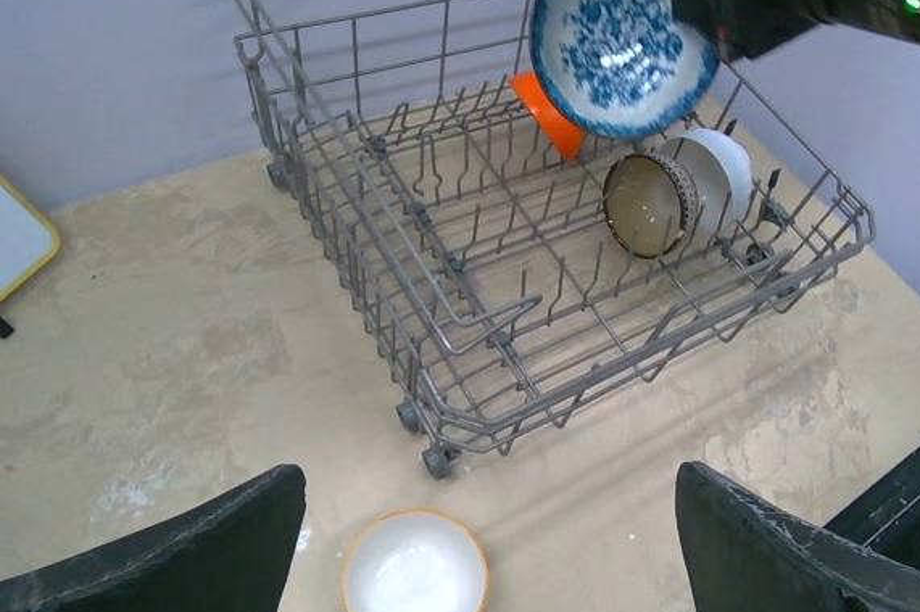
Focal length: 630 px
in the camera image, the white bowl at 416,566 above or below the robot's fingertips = Below.
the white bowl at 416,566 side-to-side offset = 0.081 meters left.
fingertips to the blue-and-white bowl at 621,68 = 0.363 meters.
